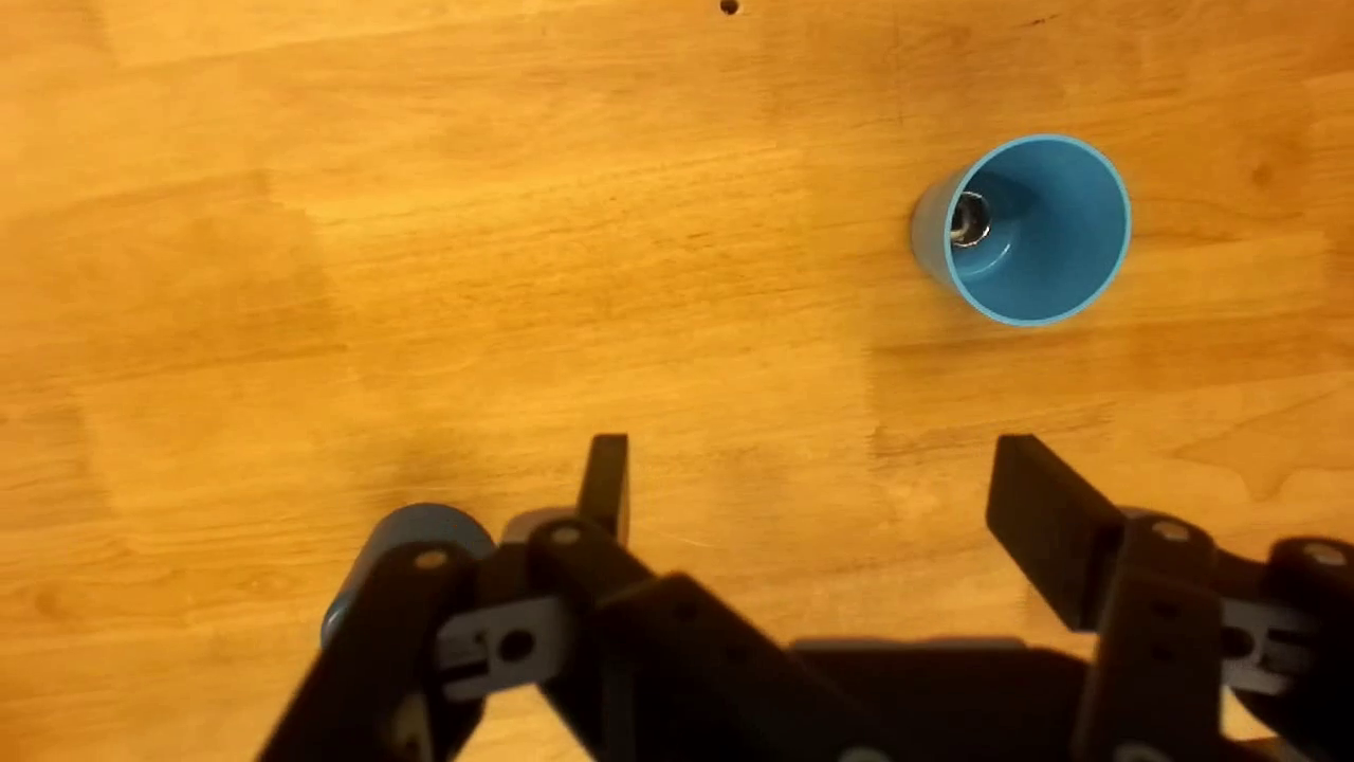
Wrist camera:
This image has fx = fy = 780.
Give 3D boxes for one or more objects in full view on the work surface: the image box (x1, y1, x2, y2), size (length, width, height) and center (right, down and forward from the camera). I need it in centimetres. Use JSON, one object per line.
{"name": "blue plastic cup", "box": [911, 134, 1131, 326], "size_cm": [7.6, 7.3, 8.4], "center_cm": [14.8, -6.7, 36.1]}

